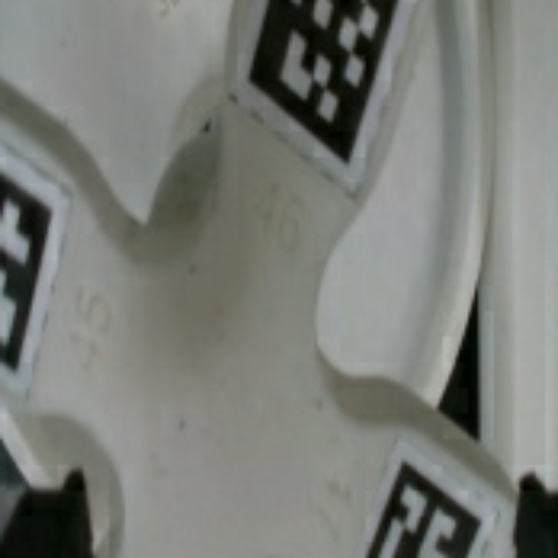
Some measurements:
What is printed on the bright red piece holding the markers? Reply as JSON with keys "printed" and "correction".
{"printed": "black-and-white square patterns on the markers", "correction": "the piece is off-white, not bright red"}
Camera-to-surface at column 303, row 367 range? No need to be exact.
10 cm
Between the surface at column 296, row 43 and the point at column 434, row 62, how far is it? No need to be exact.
13 cm
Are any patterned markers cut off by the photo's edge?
Yes, some are.
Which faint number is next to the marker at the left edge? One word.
45
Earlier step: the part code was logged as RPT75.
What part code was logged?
It was RPT75.
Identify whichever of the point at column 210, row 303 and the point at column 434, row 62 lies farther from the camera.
The point at column 434, row 62
